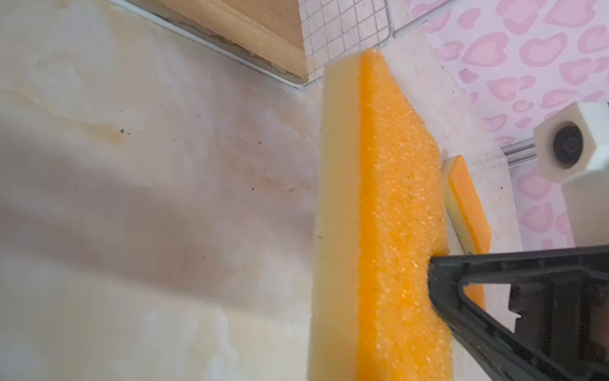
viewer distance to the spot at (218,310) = 20.4 centimetres.
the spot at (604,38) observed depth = 61.7 centimetres.
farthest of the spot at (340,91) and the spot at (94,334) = The spot at (94,334).
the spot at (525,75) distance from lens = 69.2 centimetres.
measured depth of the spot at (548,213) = 79.9 centimetres.
